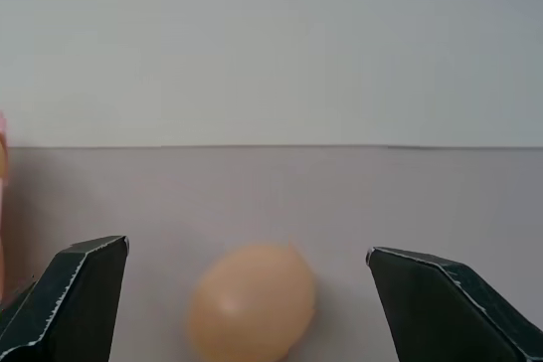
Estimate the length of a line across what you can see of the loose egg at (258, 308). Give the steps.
Physical size ≈ 3.8 cm
Opposite edges: (190, 308), (313, 308)
Apparent size = 313 - 190 = 123 px
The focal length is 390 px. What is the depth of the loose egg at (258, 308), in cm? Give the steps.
Depth = focal length × physical size / apparent size = 390 × 3.8 / 123 = 12.0 cm
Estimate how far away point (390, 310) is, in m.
0.089
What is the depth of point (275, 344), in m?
0.116
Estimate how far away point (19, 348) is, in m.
0.055
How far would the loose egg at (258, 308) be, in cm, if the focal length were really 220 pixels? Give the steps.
Depth = focal length × physical size / apparent size = 220 × 3.8 / 123 = 6.8 cm
